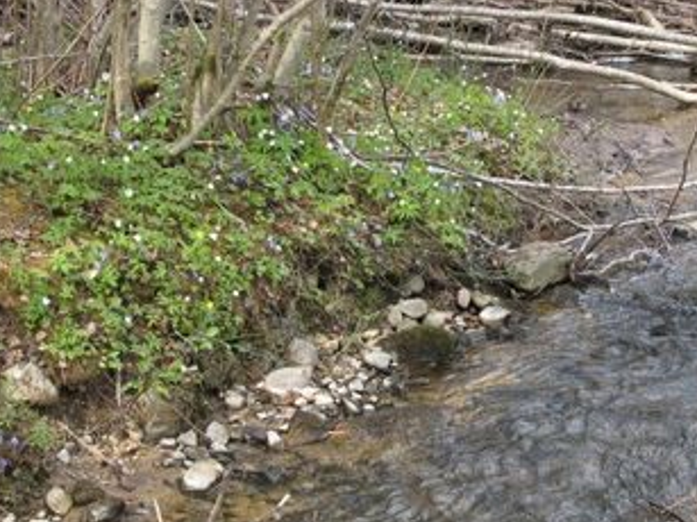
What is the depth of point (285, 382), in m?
5.961
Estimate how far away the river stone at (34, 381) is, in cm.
515.2
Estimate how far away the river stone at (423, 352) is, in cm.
647.7
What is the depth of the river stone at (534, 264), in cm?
727.3
